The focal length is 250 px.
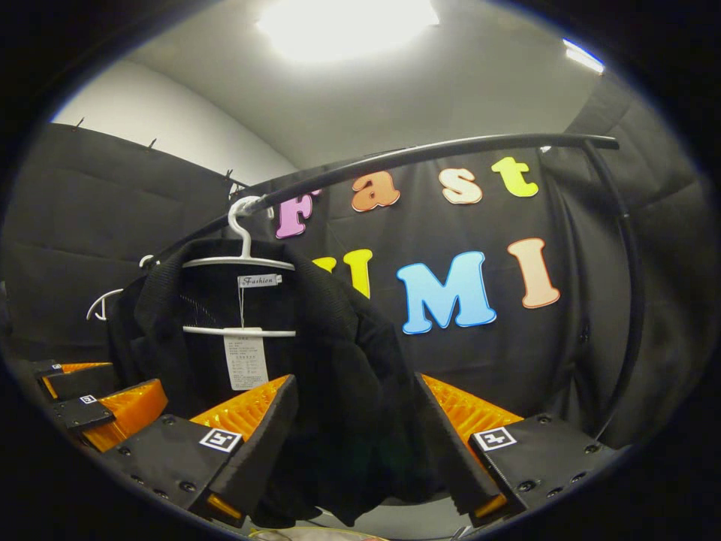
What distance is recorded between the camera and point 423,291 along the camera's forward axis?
881 mm

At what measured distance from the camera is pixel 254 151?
2.257 metres

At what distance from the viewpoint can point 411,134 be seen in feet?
7.133

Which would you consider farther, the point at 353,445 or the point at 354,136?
the point at 354,136

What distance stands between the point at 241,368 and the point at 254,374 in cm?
1.9

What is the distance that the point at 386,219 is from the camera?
3.377 feet

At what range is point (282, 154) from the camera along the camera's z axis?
2.575 m

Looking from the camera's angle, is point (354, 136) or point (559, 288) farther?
point (354, 136)

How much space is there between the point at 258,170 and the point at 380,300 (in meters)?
2.286

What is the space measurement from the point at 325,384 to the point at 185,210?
4.231 feet

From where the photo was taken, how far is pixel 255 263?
0.274 m

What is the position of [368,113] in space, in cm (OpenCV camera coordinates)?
(8.7, -174.9, 190.2)

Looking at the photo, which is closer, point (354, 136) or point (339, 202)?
point (339, 202)

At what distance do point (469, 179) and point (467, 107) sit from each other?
62.02 inches

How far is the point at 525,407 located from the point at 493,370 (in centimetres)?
25.2

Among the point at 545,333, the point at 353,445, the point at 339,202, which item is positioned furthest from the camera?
the point at 339,202

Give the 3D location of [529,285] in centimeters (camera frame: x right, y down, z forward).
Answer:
(62.3, 5.7, 73.2)

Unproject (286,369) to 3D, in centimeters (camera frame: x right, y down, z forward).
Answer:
(-9.3, 14.1, 27.0)

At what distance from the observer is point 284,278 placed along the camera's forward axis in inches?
11.55

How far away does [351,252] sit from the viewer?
3.378 feet

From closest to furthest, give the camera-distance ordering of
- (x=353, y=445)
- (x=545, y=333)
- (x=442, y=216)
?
(x=353, y=445), (x=545, y=333), (x=442, y=216)

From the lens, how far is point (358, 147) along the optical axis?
8.049 feet

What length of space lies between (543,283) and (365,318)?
2.604 ft
